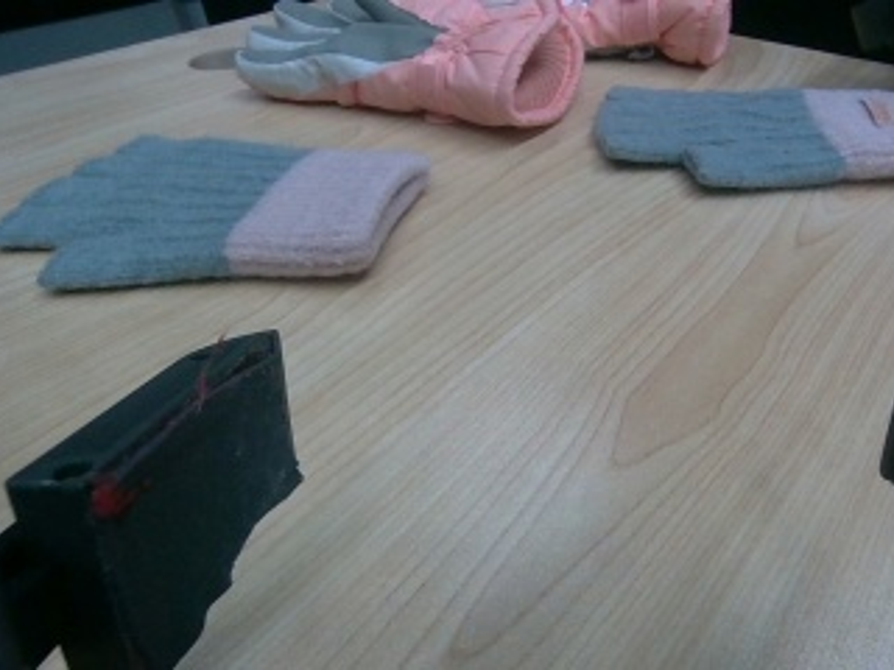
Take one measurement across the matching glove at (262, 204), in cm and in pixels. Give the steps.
Actual size ≈ 16.1 cm
Edge pixels: (3, 220), (418, 196)
Size in the image = √((418 − 3)² + (220 − 196)²) = 416 px
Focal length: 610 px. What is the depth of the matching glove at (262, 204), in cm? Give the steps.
Depth = focal length × actual size ÷ size in the image = 610 × 16.1 ÷ 416 = 23.6 cm
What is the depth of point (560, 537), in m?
0.139
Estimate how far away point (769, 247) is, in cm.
22.7
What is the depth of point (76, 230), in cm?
22.9
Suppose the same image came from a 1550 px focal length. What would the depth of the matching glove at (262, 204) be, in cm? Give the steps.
Depth = focal length × actual size ÷ size in the image = 1550 × 16.1 ÷ 416 = 60.0 cm
